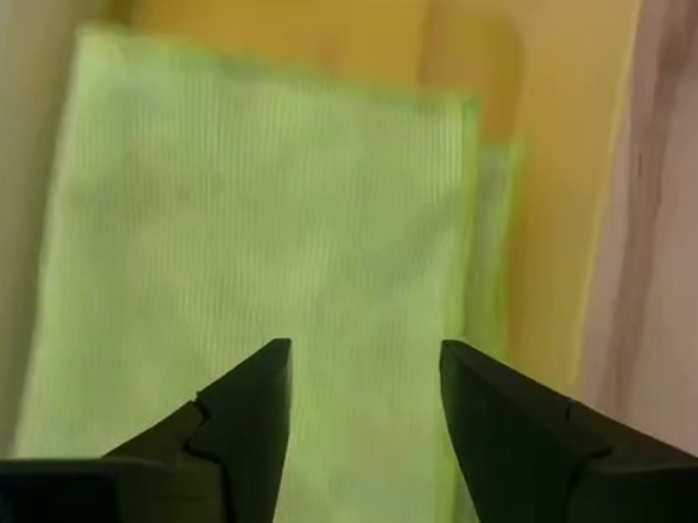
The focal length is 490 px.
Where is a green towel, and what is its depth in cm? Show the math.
Position in the image: (263, 203)
Endpoints: (43, 260), (463, 315)
Size in the image = sqrt((463 - 43)**2 + (315 - 260)**2) = 424 px
True size ~ 13.3 cm
Distance = focal length * true size / size in the image = 490 * 13.3 / 424 = 15.4 cm
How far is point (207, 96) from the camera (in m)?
0.142
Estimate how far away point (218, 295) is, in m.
0.153
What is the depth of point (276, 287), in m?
0.152
